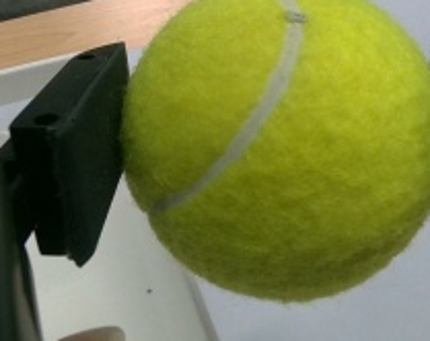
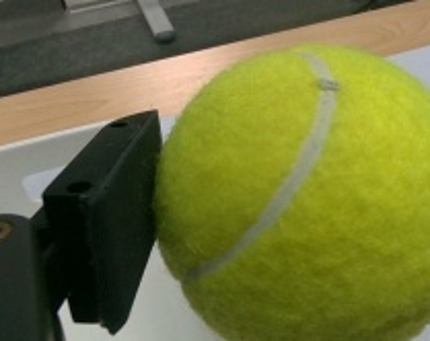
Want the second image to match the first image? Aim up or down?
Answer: Down
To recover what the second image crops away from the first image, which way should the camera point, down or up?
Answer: Down
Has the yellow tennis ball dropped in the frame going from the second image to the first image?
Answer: No
